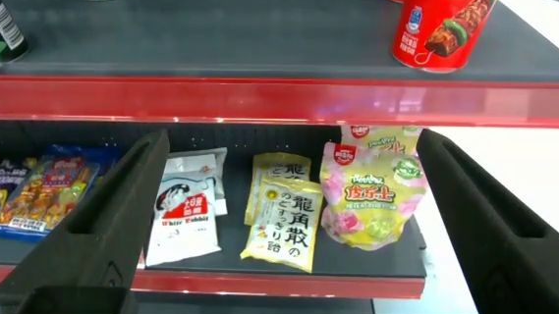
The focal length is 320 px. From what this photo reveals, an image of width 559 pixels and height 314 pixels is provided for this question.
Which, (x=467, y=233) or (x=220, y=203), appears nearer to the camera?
(x=467, y=233)

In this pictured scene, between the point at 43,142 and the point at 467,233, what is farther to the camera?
the point at 43,142

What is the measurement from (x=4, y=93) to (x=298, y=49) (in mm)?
263

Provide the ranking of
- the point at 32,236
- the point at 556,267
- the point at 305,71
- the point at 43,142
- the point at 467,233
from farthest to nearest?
the point at 43,142 → the point at 32,236 → the point at 305,71 → the point at 467,233 → the point at 556,267

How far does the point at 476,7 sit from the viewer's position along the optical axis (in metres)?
0.242

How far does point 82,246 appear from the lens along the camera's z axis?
0.232 feet

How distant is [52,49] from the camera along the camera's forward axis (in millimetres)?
300

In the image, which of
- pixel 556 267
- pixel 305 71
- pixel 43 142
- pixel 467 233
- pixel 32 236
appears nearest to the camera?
pixel 556 267

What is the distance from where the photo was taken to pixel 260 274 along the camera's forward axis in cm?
58.8

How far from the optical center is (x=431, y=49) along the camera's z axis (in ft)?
0.872

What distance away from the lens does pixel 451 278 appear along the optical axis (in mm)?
1134

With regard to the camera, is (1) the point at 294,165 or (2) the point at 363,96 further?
(1) the point at 294,165

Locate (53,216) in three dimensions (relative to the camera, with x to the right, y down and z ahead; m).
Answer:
(-0.446, 0.117, 0.613)

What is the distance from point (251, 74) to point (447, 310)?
44.69 inches

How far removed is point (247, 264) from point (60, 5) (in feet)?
1.606

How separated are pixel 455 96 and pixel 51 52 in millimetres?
374

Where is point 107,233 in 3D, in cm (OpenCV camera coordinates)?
(-4.2, 1.8, 7.6)

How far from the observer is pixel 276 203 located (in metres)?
0.663

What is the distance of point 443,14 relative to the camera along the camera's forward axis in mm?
245

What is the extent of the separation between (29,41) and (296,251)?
49.9 cm

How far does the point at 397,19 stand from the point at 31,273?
1.256 ft

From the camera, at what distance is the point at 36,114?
0.273 meters

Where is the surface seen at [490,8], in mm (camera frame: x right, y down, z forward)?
(160, -114, 250)
